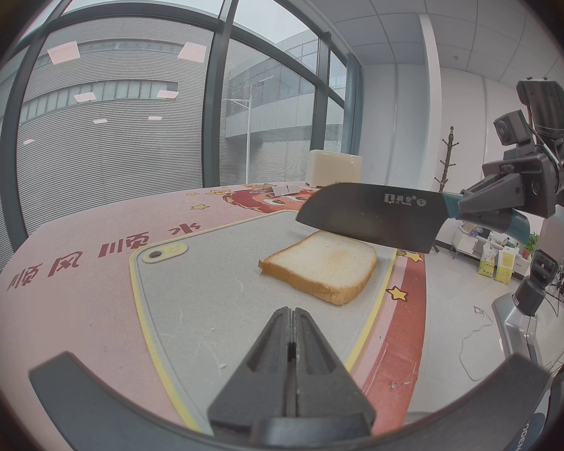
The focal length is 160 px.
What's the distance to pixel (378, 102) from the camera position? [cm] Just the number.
208.7
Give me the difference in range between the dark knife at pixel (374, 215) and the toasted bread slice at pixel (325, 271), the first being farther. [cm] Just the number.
3.6
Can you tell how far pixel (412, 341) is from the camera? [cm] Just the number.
6.9
